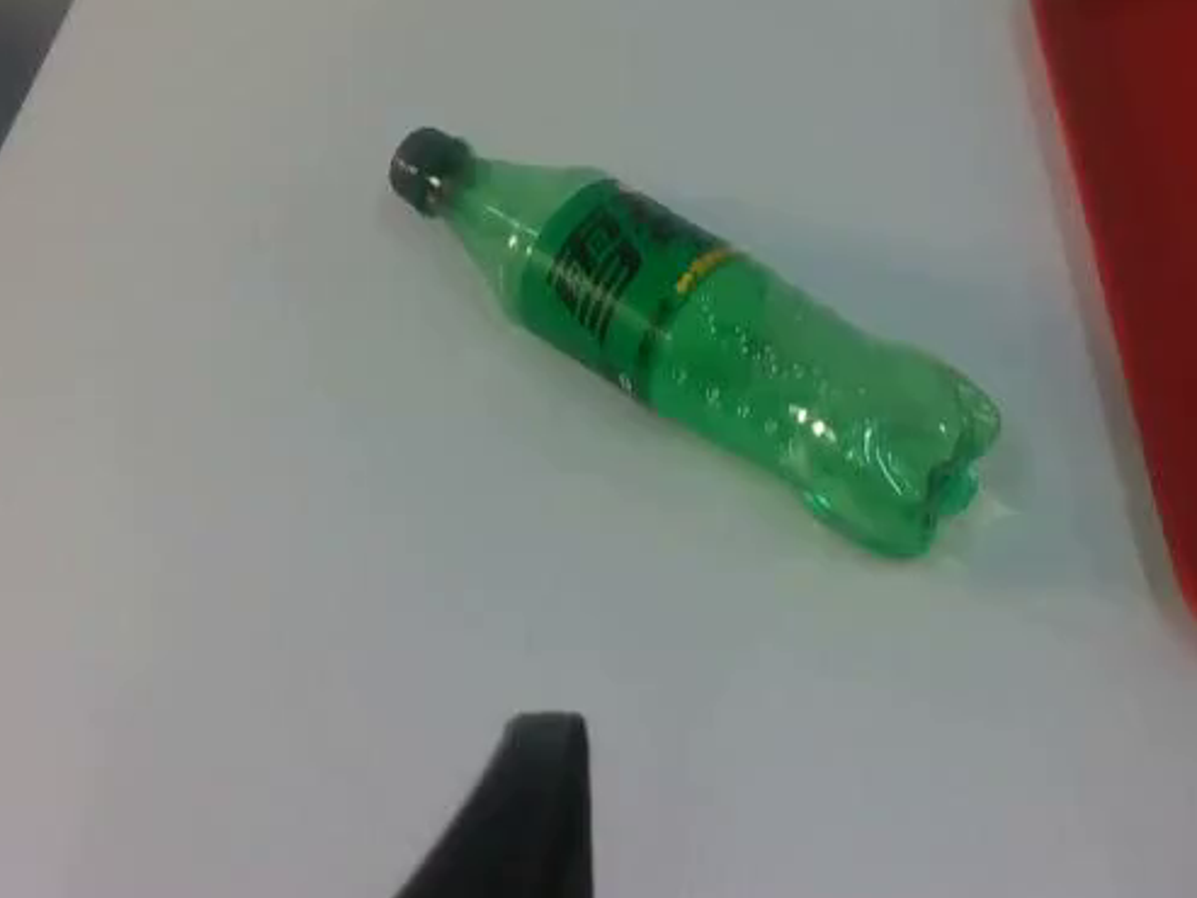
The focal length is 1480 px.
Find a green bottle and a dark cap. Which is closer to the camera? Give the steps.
Green bottle: pixel (870, 425), depth ≈ 44.9 cm
Dark cap: pixel (433, 158), depth ≈ 54.5 cm
Depths: 44.9 < 54.5
Closer to the camera: green bottle
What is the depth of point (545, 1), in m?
0.66
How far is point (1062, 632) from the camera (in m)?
0.45
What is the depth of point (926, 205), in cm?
56.8
